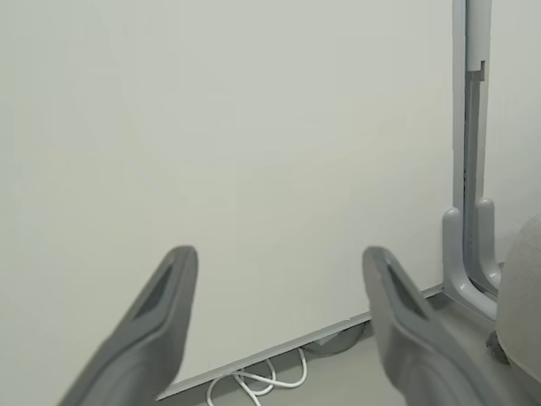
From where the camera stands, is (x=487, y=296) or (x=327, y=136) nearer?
(x=327, y=136)

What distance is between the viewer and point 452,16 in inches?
27.70

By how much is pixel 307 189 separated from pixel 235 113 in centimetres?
17.2

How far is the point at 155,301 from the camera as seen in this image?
87 millimetres

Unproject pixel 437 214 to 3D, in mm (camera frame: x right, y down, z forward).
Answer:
(322, 21, 816)

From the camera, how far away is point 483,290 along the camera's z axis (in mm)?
882

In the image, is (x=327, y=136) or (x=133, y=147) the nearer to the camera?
(x=133, y=147)

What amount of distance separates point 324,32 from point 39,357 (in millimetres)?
652

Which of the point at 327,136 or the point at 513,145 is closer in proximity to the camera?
the point at 327,136

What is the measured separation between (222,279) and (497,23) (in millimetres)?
636

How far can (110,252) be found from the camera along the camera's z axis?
64.7cm

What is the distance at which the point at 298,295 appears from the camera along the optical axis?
772 mm

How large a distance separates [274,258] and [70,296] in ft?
1.049

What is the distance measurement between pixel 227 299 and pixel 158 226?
17.5 centimetres

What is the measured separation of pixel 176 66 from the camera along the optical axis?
603 millimetres

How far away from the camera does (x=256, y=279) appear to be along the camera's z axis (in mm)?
736

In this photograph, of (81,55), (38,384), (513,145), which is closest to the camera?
(81,55)

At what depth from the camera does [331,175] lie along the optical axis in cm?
72.1

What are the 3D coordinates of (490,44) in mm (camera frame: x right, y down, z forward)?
(380, -273, 739)

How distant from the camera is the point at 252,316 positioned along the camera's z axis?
2.478 feet

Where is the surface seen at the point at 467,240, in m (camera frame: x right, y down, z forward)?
(0.409, 0.078, 0.876)

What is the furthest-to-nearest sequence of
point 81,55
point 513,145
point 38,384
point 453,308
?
1. point 453,308
2. point 513,145
3. point 38,384
4. point 81,55

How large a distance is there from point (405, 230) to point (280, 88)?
1.180 ft
